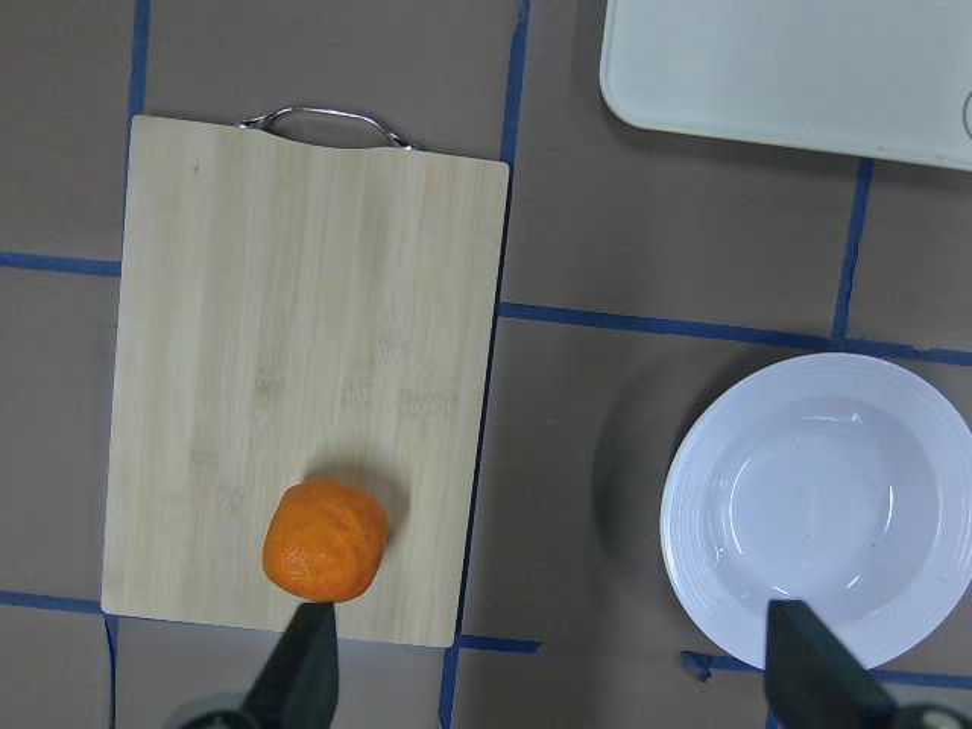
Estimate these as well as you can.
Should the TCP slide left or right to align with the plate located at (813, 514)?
Right, no doubt.
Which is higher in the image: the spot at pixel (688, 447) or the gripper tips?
In the image, the spot at pixel (688, 447) appears higher than the gripper tips.
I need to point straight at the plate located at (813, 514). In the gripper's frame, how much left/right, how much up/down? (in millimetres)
Aligning the claw with the plate located at (813, 514) in the tool frame takes 215 mm right and 85 mm down.
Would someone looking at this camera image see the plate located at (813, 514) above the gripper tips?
Yes.
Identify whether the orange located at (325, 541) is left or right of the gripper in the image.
Left, no doubt.
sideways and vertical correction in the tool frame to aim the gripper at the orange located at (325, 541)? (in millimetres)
Move the gripper 111 mm left and 73 mm down.
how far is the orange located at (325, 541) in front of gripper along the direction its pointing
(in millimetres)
Around 247 mm forward.
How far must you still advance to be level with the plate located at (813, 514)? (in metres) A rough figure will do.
Close to 0.33 m.
